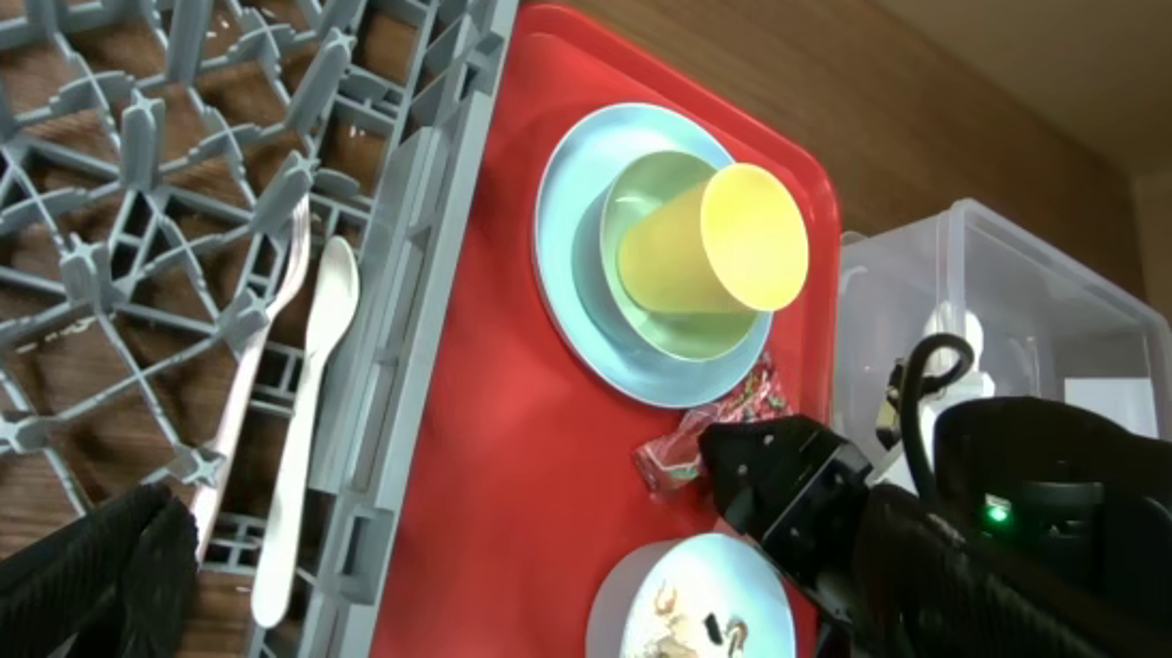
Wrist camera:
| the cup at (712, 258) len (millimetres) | 99 |
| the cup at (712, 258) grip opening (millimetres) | 68 |
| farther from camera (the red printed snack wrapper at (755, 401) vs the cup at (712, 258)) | red printed snack wrapper |
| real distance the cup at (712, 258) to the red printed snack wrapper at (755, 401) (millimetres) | 154 |
